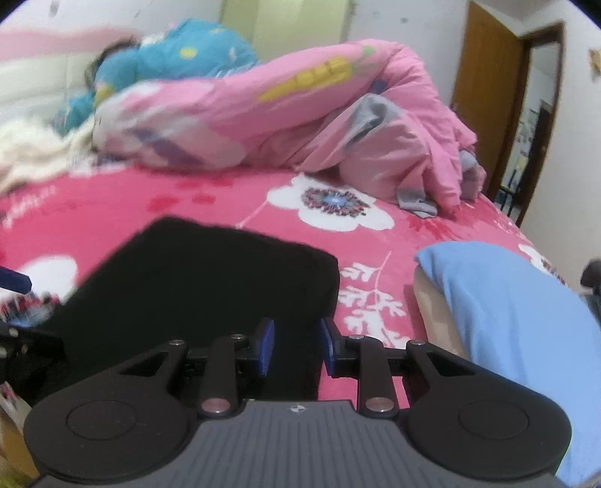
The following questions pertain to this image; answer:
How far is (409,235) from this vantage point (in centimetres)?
46.2

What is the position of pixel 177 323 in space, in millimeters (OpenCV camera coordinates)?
(-93, 51, 200)

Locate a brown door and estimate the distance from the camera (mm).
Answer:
(488,94), 1642 mm

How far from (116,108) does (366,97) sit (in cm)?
61.2

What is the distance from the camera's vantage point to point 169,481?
0.106ft

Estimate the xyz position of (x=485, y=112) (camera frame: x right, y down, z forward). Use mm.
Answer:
(1576, -1227, 1730)

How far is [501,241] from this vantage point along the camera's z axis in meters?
0.55

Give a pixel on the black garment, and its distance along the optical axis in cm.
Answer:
(210, 270), 26.0 cm

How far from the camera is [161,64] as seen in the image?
639 millimetres

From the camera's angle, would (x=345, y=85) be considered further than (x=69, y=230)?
Yes

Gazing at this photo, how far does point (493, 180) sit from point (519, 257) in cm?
256.8

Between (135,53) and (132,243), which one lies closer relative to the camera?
(132,243)

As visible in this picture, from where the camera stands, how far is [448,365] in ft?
0.24

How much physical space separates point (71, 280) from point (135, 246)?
0.287 ft

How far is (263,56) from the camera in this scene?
5.848 ft

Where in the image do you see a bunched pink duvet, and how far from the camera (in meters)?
(301, 113), 0.555 meters

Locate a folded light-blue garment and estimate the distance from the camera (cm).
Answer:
(507, 308), 16.5 cm

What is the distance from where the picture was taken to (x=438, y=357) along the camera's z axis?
7.6cm

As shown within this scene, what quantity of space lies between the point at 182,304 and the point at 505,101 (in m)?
2.81

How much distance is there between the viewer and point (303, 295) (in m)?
0.25

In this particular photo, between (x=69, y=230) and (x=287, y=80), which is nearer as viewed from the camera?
(x=69, y=230)
